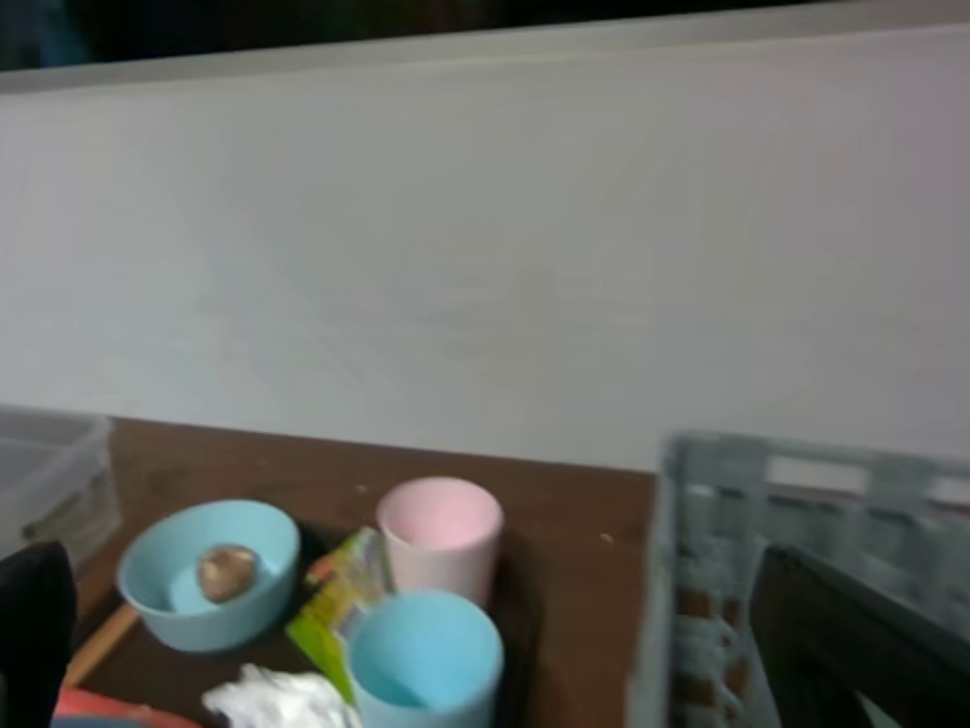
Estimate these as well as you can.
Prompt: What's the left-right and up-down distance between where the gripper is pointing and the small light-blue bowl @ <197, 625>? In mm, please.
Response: 140 mm left and 244 mm down

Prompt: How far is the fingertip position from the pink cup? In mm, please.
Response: 360 mm

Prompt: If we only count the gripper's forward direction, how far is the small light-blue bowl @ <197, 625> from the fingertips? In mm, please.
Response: 225 mm

